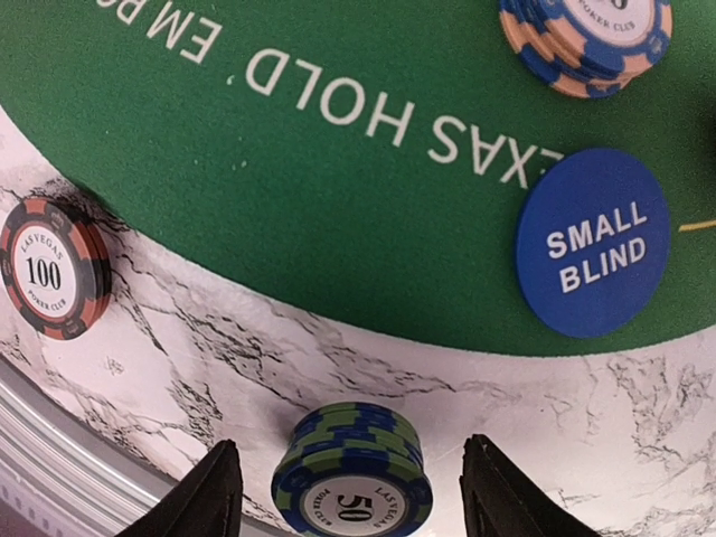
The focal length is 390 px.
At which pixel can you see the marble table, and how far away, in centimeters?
[168, 358], 10.0 centimeters

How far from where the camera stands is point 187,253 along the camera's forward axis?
89 millimetres

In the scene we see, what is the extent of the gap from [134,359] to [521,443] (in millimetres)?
123

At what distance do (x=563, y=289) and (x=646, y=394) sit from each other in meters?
0.066

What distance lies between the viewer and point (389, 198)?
8.3cm

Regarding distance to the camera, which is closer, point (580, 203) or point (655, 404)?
point (580, 203)

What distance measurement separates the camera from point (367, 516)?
0.085 m

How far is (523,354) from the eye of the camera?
9.3cm

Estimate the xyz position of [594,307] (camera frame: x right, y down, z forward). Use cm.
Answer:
(6.3, 1.0, 8.5)

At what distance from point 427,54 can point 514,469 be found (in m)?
0.094

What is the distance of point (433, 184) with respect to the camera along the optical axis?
82mm

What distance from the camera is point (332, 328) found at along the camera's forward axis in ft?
0.313

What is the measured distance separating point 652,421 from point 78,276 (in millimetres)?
190

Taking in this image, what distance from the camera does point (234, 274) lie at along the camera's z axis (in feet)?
0.294

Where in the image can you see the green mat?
(281,168)

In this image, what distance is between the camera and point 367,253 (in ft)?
0.285

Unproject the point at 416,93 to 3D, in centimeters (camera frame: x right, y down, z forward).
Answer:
(1.5, -3.7, 7.7)
